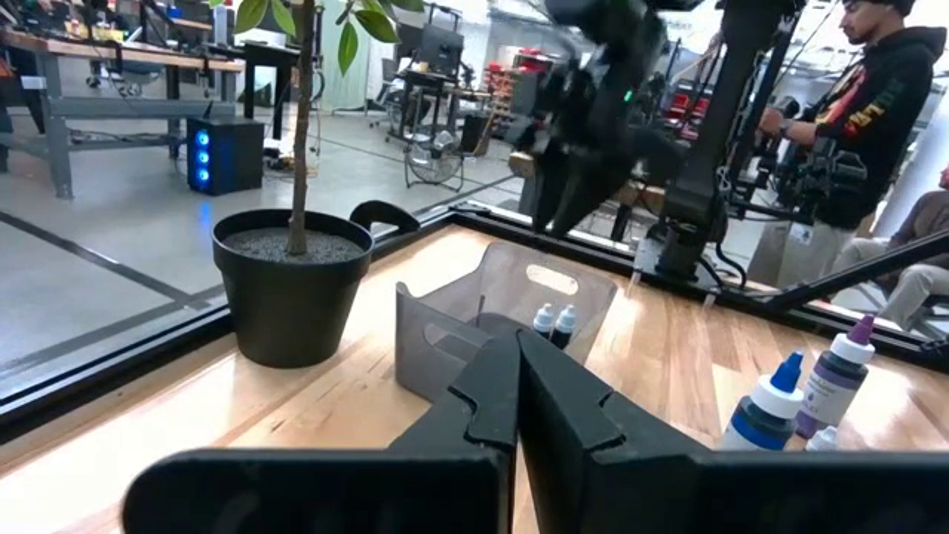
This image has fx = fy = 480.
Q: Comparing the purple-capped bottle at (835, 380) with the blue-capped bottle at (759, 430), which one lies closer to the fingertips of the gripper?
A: the blue-capped bottle
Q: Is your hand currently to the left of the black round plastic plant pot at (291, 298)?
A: no
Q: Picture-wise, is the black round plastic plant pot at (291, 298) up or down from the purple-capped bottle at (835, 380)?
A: up
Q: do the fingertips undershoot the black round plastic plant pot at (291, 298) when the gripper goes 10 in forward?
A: no
